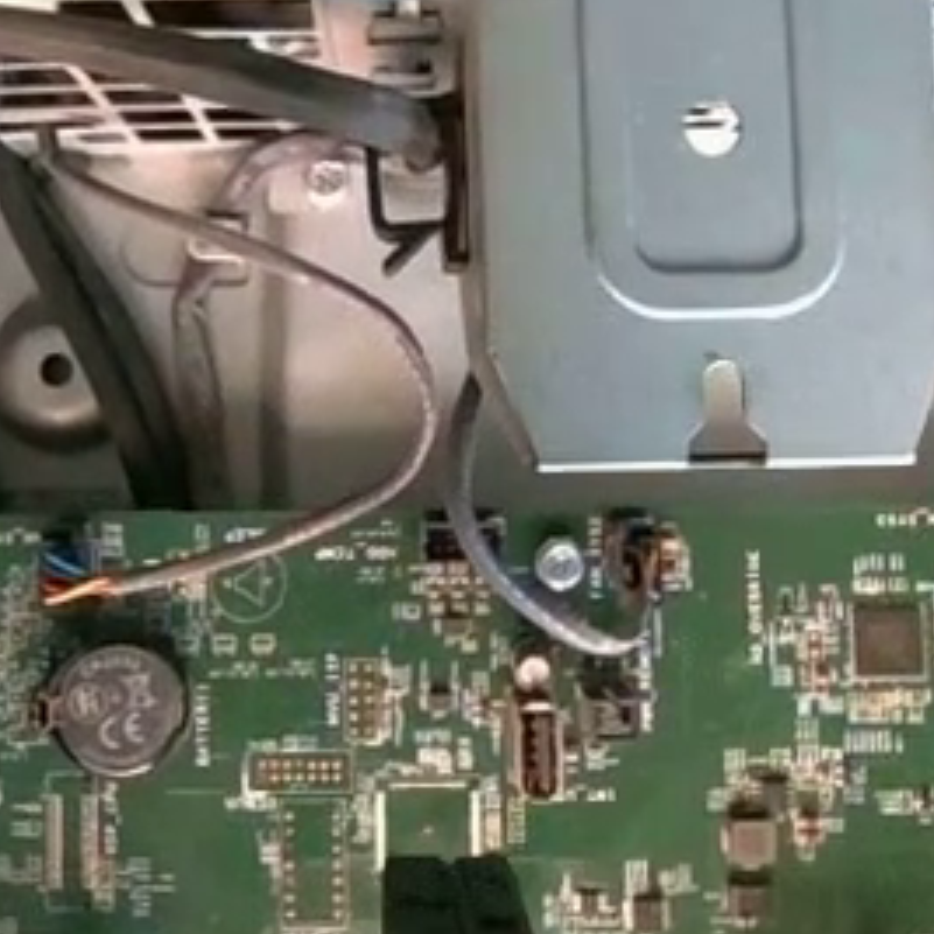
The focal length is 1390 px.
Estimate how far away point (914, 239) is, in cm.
14.3
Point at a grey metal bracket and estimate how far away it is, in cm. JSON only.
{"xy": [701, 106], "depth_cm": 14.5}
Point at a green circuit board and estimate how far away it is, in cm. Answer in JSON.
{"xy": [886, 750], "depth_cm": 21.8}
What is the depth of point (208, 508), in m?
0.240
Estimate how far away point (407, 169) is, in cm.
15.9
